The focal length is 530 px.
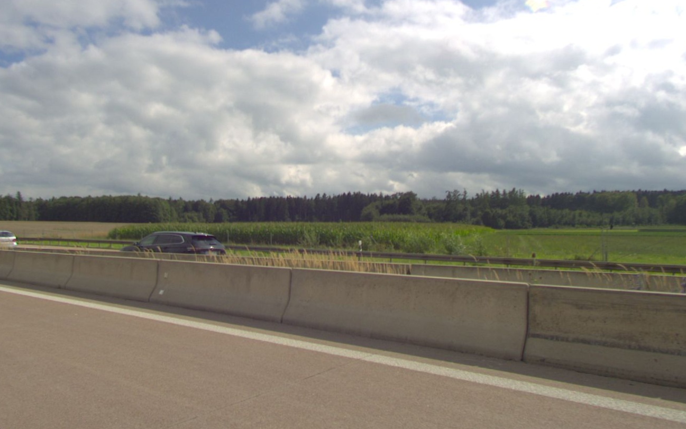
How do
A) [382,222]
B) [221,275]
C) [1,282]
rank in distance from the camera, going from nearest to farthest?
[221,275] < [1,282] < [382,222]

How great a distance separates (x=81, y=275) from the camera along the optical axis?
11.8m

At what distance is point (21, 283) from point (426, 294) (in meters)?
11.6

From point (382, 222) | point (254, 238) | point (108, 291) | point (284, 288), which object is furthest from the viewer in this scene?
point (254, 238)

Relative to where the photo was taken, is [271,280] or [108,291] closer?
[271,280]

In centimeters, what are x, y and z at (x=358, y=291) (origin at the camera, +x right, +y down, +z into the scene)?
(20, 104, 734)

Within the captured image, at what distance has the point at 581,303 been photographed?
5801mm

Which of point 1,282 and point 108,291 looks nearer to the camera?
point 108,291

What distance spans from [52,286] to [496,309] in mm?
10741

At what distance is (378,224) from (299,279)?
1792 inches

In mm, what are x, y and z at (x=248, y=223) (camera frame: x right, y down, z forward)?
(-11654, 1063, 63620)

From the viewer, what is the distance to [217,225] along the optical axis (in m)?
66.5

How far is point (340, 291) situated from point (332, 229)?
44147 mm

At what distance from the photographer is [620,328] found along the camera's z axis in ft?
18.2

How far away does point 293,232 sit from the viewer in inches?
2126

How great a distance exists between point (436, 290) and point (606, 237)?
29.0 m

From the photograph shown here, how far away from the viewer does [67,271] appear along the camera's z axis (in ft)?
39.9

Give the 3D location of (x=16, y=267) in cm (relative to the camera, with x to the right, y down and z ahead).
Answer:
(-915, 147, 1389)

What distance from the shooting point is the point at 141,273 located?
10364mm

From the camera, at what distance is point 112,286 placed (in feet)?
35.3

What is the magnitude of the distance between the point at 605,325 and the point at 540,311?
61 cm

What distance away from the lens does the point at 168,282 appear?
9.81m

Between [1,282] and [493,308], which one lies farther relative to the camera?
[1,282]
